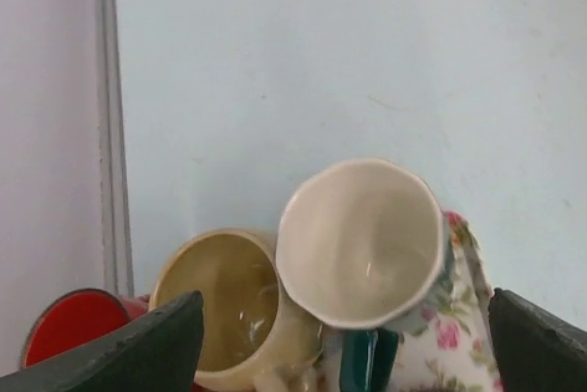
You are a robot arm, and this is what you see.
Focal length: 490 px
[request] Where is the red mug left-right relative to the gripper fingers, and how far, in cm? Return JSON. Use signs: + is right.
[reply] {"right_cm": -17.4}
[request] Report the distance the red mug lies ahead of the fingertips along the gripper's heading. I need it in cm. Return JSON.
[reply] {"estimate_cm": 8.5}
